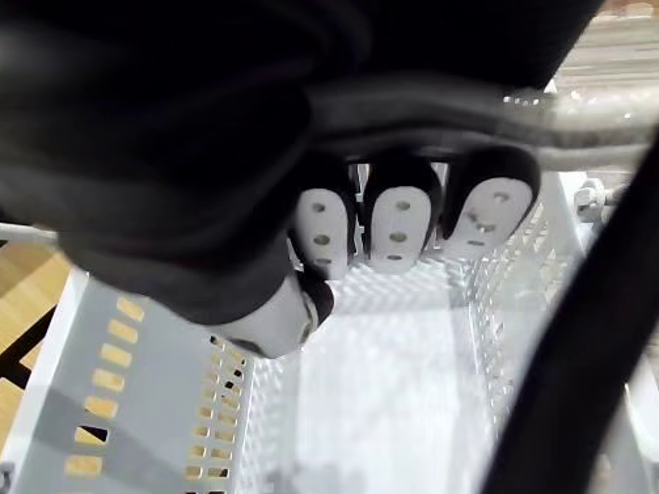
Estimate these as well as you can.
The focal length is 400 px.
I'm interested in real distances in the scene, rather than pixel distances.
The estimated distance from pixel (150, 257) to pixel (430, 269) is 14.7 inches.
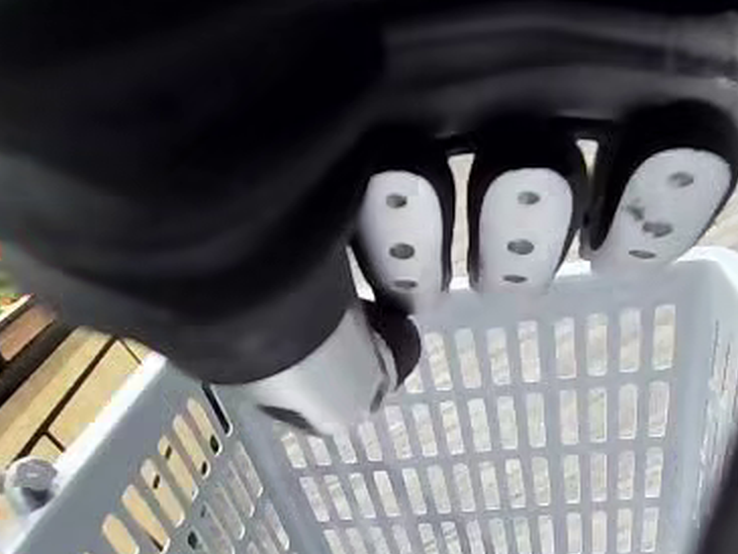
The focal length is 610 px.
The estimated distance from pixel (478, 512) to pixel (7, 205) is 12.6 inches.
